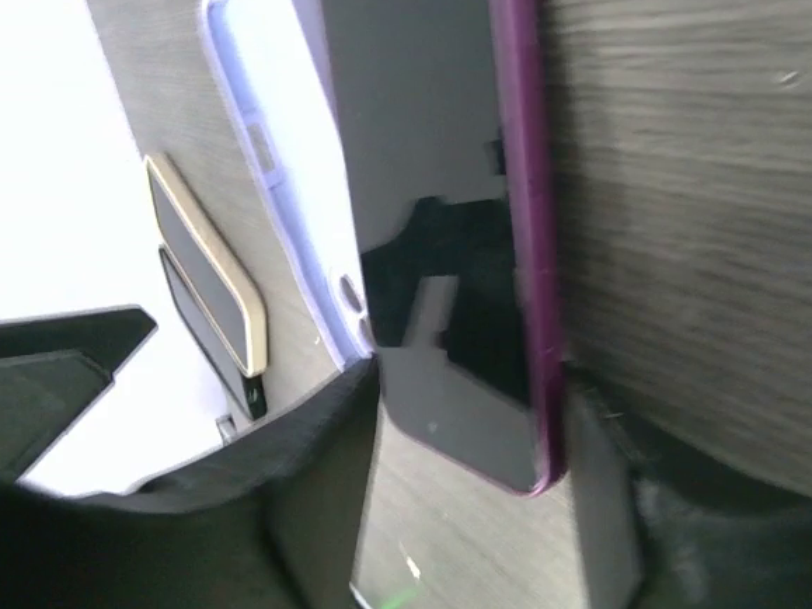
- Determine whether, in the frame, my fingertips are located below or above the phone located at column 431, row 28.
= below
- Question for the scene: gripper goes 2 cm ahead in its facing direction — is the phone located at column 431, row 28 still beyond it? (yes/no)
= yes
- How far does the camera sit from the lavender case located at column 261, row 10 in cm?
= 20.6
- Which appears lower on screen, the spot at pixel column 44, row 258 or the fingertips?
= the fingertips
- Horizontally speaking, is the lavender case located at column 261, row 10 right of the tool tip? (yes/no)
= no
